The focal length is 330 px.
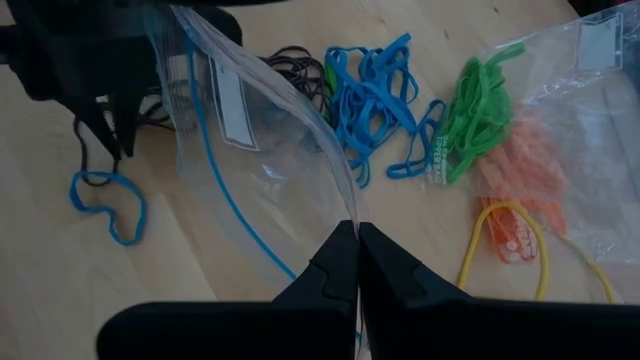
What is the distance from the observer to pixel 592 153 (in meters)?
0.25

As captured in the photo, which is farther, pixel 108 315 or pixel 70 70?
pixel 108 315

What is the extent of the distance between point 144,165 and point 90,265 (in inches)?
3.35

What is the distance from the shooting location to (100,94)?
15.7 cm

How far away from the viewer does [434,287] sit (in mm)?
62

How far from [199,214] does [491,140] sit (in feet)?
0.80

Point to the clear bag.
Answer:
(250, 140)

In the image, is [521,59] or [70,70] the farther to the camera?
[521,59]

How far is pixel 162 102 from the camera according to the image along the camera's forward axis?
0.28 m

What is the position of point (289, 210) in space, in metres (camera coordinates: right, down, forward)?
(-0.027, 0.023, 0.271)

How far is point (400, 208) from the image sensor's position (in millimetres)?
284

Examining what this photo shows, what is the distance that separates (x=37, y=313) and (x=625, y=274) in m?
0.49

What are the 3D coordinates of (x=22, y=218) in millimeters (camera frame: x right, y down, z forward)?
(-228, 27, 245)

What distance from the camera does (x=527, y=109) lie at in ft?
0.88

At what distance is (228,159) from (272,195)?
0.156 feet

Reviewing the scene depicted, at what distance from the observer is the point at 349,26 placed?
32.0cm

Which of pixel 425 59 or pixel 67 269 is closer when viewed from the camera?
pixel 67 269

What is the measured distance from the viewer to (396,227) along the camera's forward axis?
27.9 centimetres
